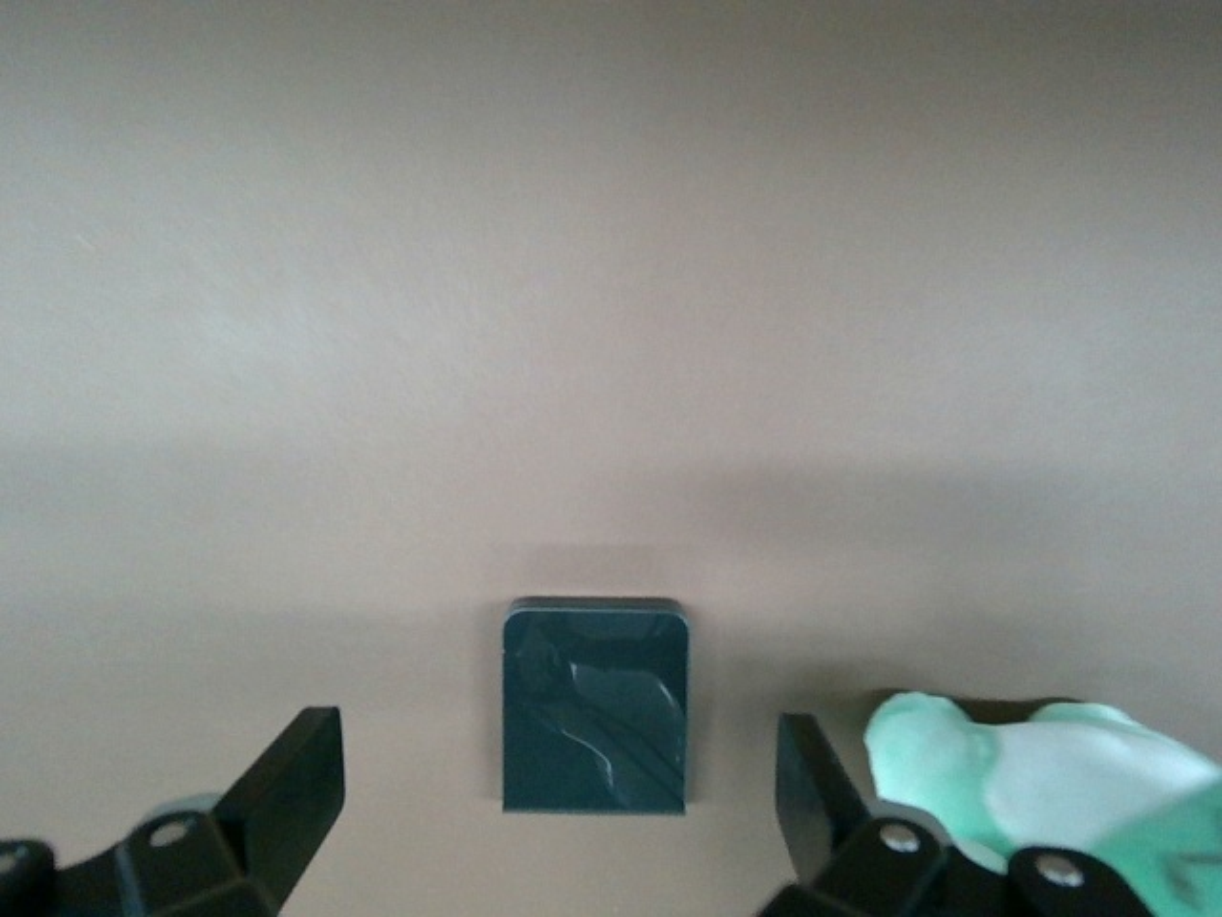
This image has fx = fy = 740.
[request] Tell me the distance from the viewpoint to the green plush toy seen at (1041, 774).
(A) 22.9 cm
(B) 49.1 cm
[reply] A
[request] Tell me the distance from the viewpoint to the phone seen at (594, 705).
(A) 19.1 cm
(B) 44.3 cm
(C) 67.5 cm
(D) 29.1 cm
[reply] D
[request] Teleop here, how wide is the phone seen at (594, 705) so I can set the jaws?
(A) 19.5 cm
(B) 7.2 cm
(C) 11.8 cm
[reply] B
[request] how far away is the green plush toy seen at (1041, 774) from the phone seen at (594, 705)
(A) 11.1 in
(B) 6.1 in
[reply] B
